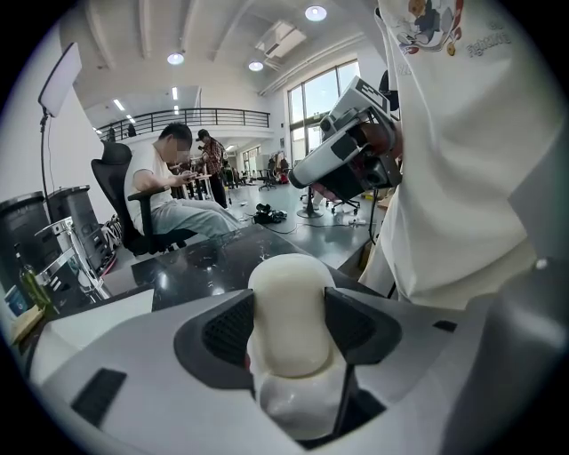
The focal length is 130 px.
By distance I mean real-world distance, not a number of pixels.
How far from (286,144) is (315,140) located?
4.494 feet

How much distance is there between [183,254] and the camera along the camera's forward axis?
27.5cm

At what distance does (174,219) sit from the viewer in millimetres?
667

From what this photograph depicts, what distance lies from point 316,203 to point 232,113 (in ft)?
18.701

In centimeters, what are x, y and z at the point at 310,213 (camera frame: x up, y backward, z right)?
(18.5, -216.6, 39.3)

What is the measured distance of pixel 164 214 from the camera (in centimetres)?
64.1

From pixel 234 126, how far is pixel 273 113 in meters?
1.989

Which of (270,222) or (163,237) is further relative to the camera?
(270,222)

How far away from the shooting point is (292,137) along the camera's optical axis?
17.877ft

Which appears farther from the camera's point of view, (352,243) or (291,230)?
(291,230)

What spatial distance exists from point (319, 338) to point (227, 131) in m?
6.524

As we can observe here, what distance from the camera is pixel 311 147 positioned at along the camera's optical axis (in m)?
4.976

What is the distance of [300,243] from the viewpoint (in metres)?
1.392

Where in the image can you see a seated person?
[168, 190]

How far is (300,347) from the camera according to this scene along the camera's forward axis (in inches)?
3.12

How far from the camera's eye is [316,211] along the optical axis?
2.244 m

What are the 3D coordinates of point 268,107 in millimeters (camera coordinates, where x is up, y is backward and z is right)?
(5730, -5241, -903)

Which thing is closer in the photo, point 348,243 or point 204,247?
point 204,247
